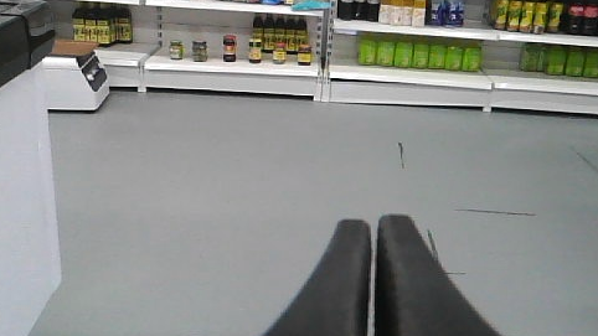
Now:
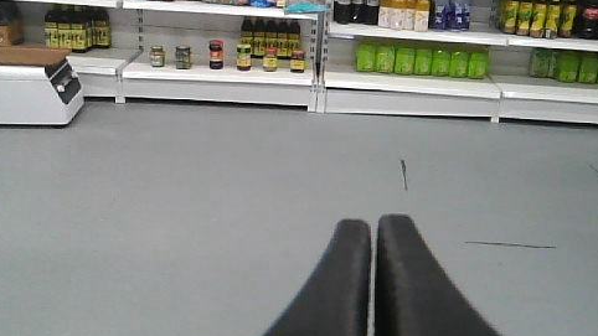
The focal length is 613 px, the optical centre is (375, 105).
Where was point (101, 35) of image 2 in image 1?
[123, 31]
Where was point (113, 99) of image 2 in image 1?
[135, 89]
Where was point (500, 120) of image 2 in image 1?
[492, 110]
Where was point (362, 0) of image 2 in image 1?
out of view
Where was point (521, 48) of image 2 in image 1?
[512, 43]
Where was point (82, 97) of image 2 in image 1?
[108, 86]
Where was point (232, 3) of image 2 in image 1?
[244, 1]
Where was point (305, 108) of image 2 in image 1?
[312, 98]
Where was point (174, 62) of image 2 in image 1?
[191, 55]
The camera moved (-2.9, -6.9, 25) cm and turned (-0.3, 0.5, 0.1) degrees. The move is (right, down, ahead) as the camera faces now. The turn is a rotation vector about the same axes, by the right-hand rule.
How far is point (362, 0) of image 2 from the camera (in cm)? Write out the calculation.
Same point in image 1: out of view, so can't triangulate
Estimated depth ≈ 291.5 cm
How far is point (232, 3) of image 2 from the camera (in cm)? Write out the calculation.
Same point in image 1: (244, 1)
Lens distortion: small
Corrected for the turn = (244, 1) rotated by (0.3, -0.5, -0.1) degrees = (238, -2)
Disparity in x = 238 − 232 = 6 px, too small to triangulate
Estimated depth ≈ 282.1 cm
